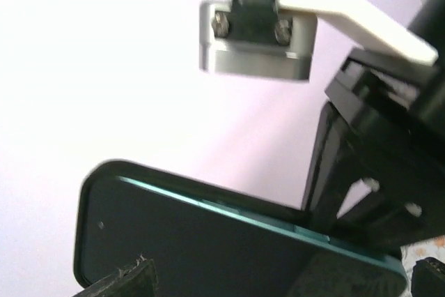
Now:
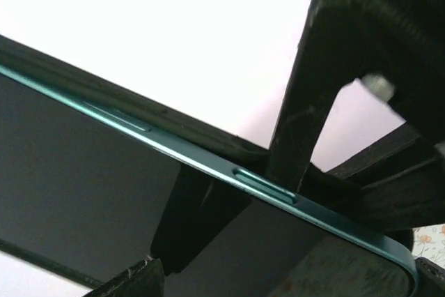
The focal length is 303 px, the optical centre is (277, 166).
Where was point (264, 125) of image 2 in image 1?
[266, 163]
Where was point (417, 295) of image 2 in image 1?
on the gripper
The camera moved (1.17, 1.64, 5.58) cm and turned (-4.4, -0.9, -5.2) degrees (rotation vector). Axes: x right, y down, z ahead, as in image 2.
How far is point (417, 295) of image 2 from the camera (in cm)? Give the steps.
Match in image 1: it moves with the camera, so can't triangulate
Depth by eye ≈ 8.4 cm
